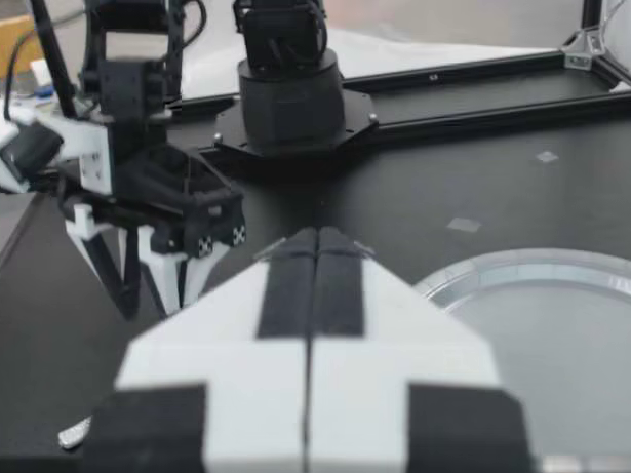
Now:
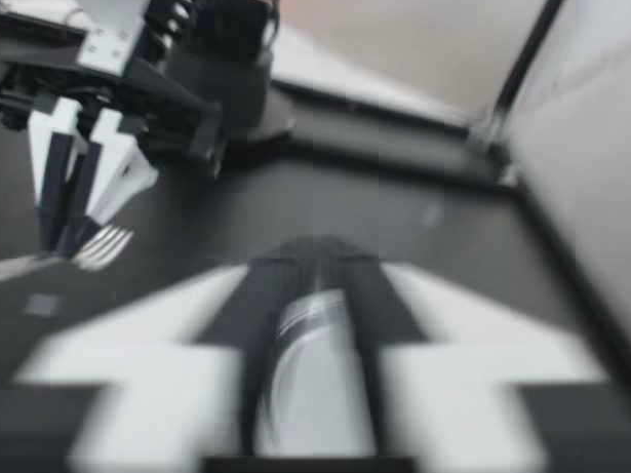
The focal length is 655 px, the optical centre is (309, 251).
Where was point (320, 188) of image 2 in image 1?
[423, 163]
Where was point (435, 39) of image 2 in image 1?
out of view
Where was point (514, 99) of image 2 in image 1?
[600, 5]
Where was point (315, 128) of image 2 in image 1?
[402, 110]
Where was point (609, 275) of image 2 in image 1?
out of view
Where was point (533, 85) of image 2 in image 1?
out of view
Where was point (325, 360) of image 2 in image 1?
[473, 325]
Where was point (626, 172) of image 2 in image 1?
out of view
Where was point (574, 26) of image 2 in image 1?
out of view
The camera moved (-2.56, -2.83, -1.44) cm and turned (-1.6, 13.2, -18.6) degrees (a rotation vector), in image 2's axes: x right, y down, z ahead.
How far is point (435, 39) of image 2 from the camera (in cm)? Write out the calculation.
Same point in image 1: out of view, so can't triangulate
Depth by eye ≈ 107.8 cm
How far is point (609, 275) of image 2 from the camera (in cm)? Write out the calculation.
Same point in image 1: out of view, so can't triangulate
Depth by eye ≈ 75.6 cm
